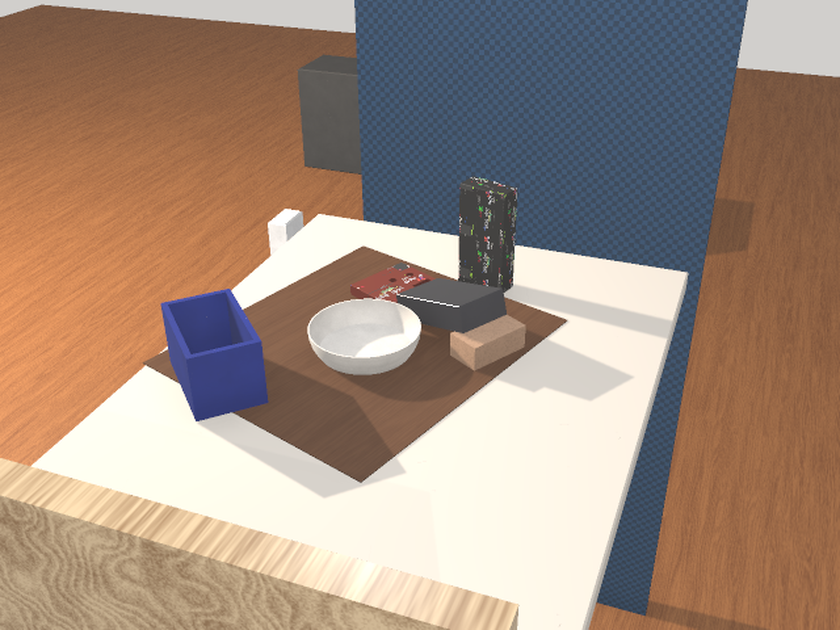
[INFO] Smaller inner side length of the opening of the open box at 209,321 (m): 0.065
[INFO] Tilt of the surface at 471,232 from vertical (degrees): 0
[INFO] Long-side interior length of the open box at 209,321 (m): 0.111
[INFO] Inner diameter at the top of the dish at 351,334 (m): 0.127
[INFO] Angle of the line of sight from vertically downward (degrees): 59
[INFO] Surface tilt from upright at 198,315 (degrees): 0
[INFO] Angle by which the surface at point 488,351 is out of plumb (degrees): 1
